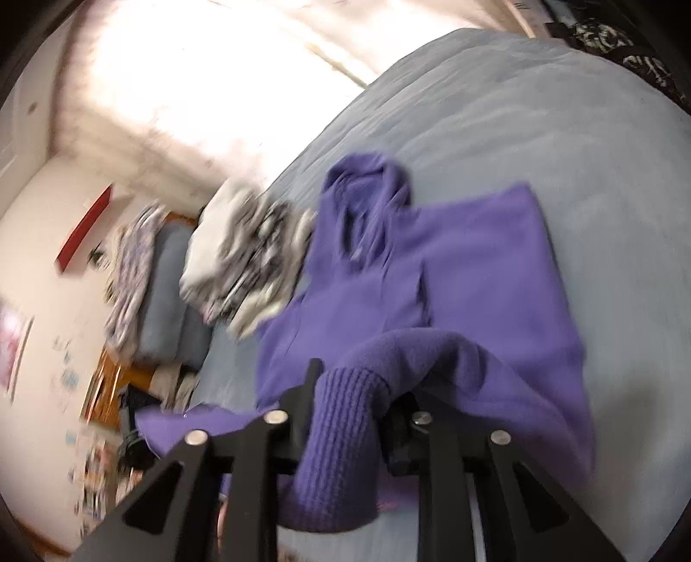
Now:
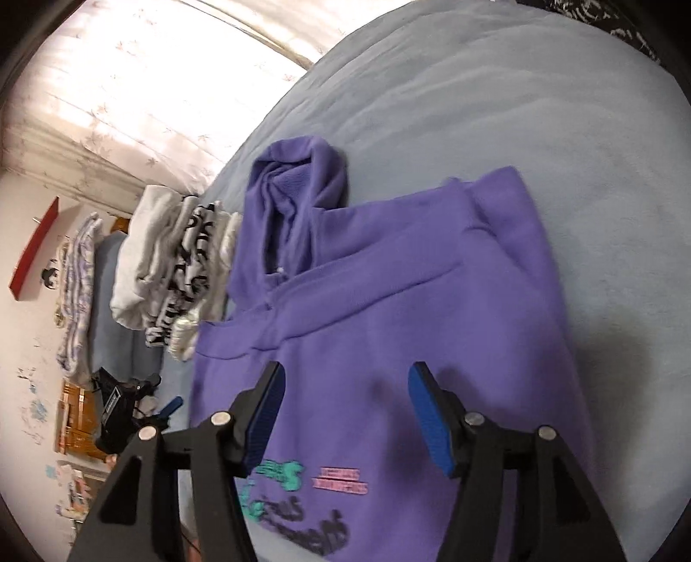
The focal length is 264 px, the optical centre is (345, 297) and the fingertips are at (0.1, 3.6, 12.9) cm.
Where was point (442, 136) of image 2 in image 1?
[479, 159]
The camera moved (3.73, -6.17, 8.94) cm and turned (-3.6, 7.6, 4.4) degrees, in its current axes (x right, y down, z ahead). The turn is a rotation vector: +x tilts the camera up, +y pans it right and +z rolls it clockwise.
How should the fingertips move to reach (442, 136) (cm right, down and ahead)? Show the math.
Match in image 1: (479, 159)
Lens distortion: too large to triangulate
Estimated depth ≈ 22.7 cm
Right of the camera ≈ 10.1 cm
Down from the camera ≈ -16.9 cm
From the fingertips = (right, down, depth) - fingertips = (10.1, -16.9, 22.7) - (0.1, 3.6, 12.9) = (10.0, -20.5, 9.8) cm
Would closing now pinch that exact spot? no
